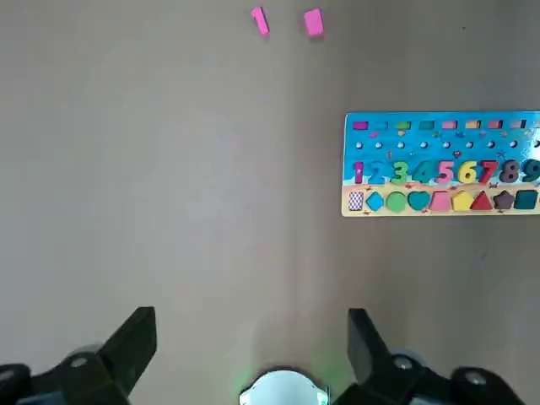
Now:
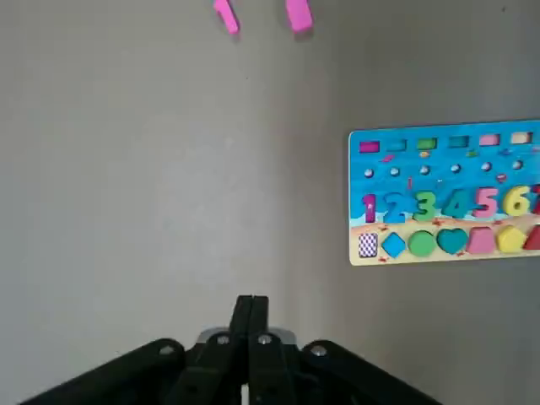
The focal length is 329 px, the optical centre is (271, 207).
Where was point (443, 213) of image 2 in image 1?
[413, 178]
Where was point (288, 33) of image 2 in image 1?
[305, 36]
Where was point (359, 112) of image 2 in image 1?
[354, 99]
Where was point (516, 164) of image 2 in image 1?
[469, 144]
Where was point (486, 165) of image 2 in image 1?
[446, 144]
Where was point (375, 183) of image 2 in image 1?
[363, 153]
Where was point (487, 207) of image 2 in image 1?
[445, 175]
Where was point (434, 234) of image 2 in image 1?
[405, 194]
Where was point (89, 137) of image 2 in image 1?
[149, 108]
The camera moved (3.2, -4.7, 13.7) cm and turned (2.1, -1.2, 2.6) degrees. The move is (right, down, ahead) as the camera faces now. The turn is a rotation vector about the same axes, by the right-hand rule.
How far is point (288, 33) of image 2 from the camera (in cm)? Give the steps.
In image 1: (305, 36)
Lens distortion: small
With the camera's turn undone = (305, 36) rotated by (-2.1, 1.2, -2.6) degrees = (304, 49)
Disparity in x = 304 - 288 = 16 px
Pixels from centre = 304 - 271 = 33 px
Depth = (focal length × move right - pixels from centre × move ahead) / disparity = (329 × 3.2 - 33 × 13.7) / 16 = (1052.8 - 452.1) / 16 = 600.7 / 16 = 37.5 cm
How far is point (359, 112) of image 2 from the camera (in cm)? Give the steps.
In image 1: (354, 99)
Lens distortion: small
With the camera's turn undone = (354, 99) rotated by (-2.1, 1.2, -2.6) degrees = (356, 108)
Disparity in y = 108 - 112 = -4 px, too small to triangulate
Depth by eye ≈ 39.4 cm
